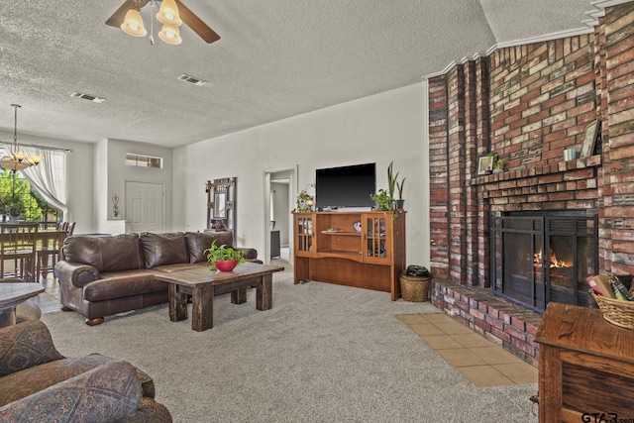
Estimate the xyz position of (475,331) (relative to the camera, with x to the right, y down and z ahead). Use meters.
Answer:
(1.42, 1.07, 2.93)

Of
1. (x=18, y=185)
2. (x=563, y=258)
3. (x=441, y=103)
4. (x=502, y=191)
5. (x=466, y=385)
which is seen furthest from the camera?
(x=18, y=185)

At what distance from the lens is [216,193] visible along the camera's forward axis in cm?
735

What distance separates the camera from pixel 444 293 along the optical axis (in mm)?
3531

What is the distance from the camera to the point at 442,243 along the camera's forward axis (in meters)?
4.04

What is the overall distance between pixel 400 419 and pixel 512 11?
2.95m

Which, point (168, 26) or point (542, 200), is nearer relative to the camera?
point (168, 26)

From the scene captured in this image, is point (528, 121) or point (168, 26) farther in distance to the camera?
point (528, 121)

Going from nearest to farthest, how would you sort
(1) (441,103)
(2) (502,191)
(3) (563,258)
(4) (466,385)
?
(4) (466,385)
(3) (563,258)
(2) (502,191)
(1) (441,103)

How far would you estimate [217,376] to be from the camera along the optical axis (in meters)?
2.10

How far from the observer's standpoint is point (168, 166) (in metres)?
8.33

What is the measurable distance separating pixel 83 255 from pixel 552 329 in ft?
13.7

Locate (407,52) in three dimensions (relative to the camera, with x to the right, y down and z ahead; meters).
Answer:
(0.99, -1.73, 3.56)

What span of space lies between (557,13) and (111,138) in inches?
310

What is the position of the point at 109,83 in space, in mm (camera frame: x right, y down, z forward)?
(-2719, -1674, 4281)

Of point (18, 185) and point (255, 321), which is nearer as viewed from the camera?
point (255, 321)

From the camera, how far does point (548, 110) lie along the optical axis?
2.79m

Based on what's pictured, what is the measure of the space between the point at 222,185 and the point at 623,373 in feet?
22.6

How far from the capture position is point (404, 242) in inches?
170

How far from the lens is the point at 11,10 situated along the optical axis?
2.71 metres

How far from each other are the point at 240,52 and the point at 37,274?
186 inches

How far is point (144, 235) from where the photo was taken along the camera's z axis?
4254 millimetres

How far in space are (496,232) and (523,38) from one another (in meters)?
1.78
